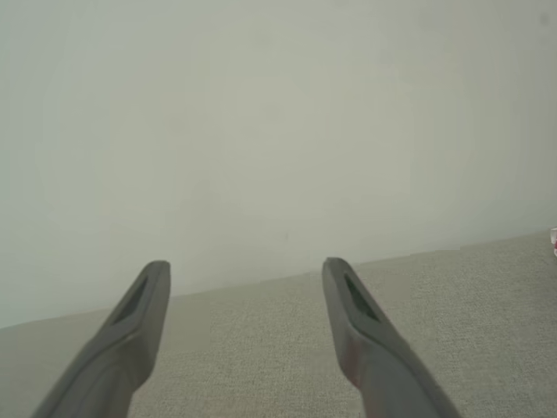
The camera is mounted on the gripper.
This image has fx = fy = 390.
Between the spot at (382, 194) and the spot at (489, 401), the nearer to the camera turns out to be the spot at (489, 401).
The estimated distance from the spot at (88, 28) to the spot at (483, 335) is sixty-two centimetres.
Between the spot at (483, 335) and the spot at (88, 28), the one that comes first in depth is the spot at (483, 335).
Looking through the camera, the spot at (515, 45) is about fifty centimetres away.
The depth at the spot at (319, 132) is fifty-six centimetres.
The real-world distance between the spot at (382, 194) and the spot at (363, 161) is approximately six centimetres.
The straight-line distance between the spot at (489, 401) and the spot at (515, 45) is forty-four centimetres.
Along the camera's viewing axis, the spot at (363, 161) is fifty-six centimetres out.
